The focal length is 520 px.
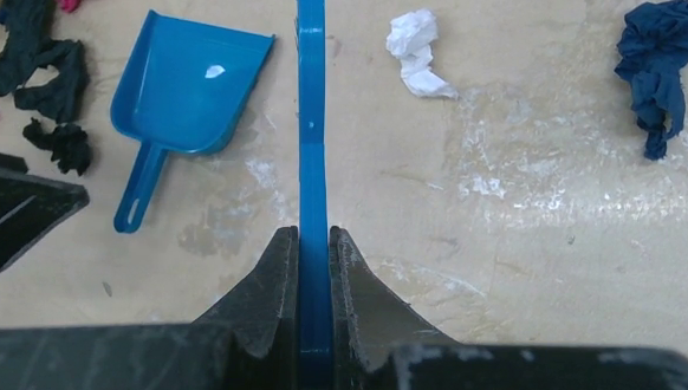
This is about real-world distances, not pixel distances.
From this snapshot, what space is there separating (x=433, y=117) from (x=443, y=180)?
4.4 centimetres

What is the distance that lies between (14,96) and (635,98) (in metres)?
0.491

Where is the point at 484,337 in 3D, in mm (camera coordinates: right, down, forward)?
(86, 87, 323)

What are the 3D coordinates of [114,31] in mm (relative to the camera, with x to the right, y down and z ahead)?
(-212, -151, 456)

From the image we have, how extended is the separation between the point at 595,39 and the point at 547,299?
165mm

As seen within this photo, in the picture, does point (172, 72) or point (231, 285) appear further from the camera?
point (172, 72)

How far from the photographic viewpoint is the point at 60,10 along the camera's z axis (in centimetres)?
47.8

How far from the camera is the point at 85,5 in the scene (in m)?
0.472

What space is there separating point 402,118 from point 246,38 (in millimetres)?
148

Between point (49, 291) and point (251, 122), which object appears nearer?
point (251, 122)

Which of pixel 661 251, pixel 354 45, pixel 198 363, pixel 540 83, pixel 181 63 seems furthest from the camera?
pixel 181 63

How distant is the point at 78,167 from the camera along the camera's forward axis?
0.430 meters

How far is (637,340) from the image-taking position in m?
0.298

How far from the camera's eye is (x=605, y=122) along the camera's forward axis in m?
0.318

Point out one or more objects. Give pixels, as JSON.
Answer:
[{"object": "blue brush", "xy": [311, 64]}]

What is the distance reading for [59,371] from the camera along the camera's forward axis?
1.29 inches

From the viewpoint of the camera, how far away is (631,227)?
12.05 inches

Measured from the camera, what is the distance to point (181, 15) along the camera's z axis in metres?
0.432
